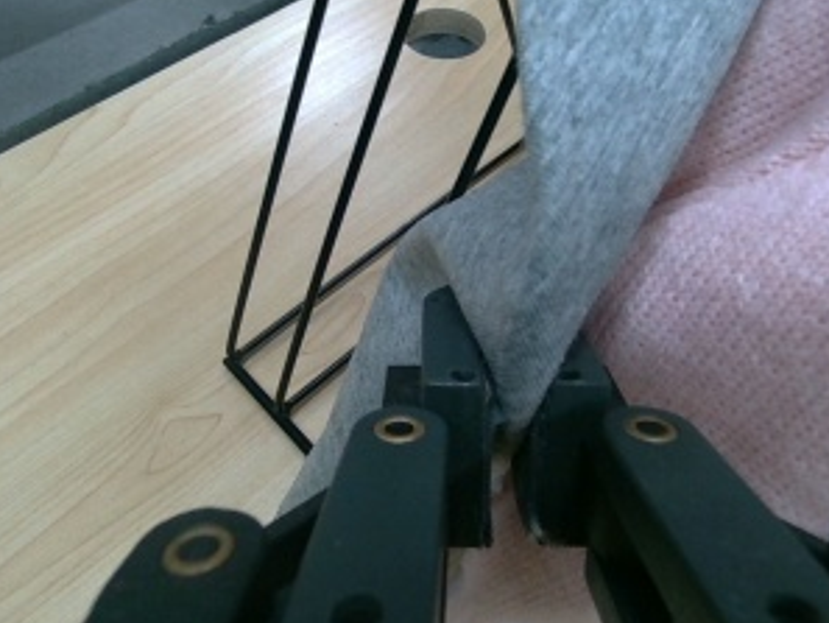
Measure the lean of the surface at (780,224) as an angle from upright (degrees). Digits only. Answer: 47
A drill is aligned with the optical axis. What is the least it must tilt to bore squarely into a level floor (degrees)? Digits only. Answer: 31
